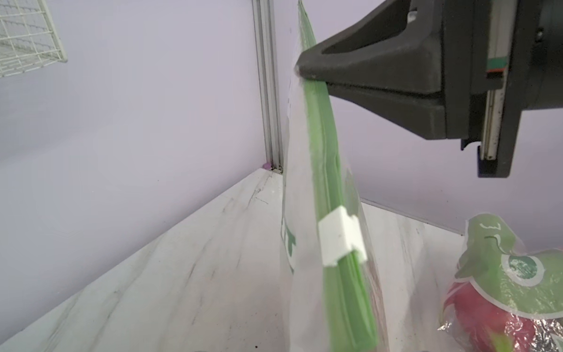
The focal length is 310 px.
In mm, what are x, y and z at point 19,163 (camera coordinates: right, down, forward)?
(-320, -13, 430)

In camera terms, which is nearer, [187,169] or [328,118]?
[328,118]

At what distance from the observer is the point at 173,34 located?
54.6 centimetres

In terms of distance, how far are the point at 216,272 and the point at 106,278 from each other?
0.169 metres

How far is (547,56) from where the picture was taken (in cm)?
10.0

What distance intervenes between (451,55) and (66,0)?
1.563 ft

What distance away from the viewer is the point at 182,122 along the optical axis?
1.967 feet

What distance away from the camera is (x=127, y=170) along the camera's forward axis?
0.541m

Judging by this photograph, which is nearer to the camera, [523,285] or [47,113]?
[523,285]

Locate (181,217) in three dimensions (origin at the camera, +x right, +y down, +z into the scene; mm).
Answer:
(-194, 80, 650)

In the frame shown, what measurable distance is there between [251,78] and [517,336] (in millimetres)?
625

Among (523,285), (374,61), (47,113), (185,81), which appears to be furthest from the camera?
(185,81)

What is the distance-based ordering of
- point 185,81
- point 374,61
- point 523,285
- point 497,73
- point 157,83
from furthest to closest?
point 185,81 → point 157,83 → point 523,285 → point 374,61 → point 497,73

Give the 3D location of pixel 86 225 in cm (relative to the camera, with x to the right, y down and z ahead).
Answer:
(-29.0, 7.2, 50.9)

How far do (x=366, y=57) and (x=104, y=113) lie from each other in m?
0.462

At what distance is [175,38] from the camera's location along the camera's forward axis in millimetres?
550

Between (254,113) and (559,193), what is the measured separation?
60.8 centimetres

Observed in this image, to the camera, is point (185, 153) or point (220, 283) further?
point (185, 153)

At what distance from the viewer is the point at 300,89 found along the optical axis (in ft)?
0.535

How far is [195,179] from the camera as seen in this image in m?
0.654

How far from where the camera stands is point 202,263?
526 millimetres

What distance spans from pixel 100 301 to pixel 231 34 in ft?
1.588

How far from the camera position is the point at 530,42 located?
9.3 centimetres
